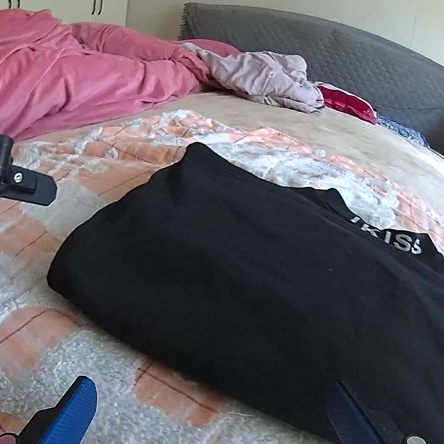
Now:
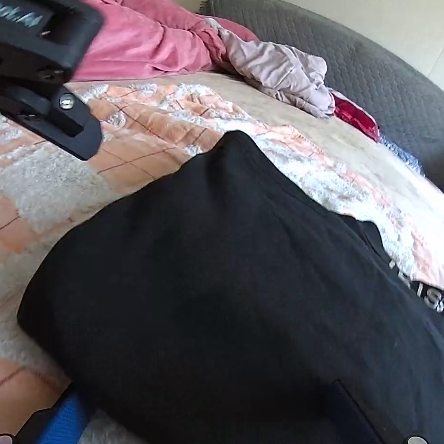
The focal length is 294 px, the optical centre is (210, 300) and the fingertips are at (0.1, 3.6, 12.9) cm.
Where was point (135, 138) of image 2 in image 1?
[126, 166]
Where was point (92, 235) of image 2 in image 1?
[86, 235]
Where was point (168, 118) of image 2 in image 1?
[150, 145]
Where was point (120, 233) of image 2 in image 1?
[106, 233]
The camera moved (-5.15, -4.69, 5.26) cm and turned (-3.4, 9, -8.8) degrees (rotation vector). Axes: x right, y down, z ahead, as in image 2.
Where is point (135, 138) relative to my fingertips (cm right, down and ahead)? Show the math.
In image 1: (126, 166)
Lens distortion: large, but it has little effect on this depth
Corrected for the turn = (126, 166) rotated by (3.4, -9, 8.8) degrees = (95, 120)
Parallax in x = 95 - 135 = -40 px
Pixels from centre = 95 - 210 = -115 px
Depth = (focal length * move right - pixels from centre * move ahead) / parallax = (294 * (-5.15) - (-115) * 5.26) / (-40) = (-1514.1 - (-604.9)) / (-40) = -909.2 / (-40) = 22.7 cm
Right of the camera ~ -6.7 cm
Down from the camera ~ -14.4 cm
Offset = (right, down, depth) - fingertips = (-6.7, -14.4, 22.7) - (0.1, 3.6, 12.9) = (-6.8, -18.0, 9.8) cm
Would closing now pinch that exact spot? no
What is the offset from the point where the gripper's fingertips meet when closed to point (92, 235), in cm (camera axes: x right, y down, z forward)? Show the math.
In image 1: (86, 235)
Lens distortion: too large to triangulate
Estimated depth ~ 11.3 cm
Right of the camera ~ -4.9 cm
Down from the camera ~ -2.7 cm
Offset = (right, down, depth) - fingertips = (-4.9, -2.7, 11.3) - (0.1, 3.6, 12.9) = (-5.0, -6.3, -1.6) cm
Would closing now pinch that exact spot? no
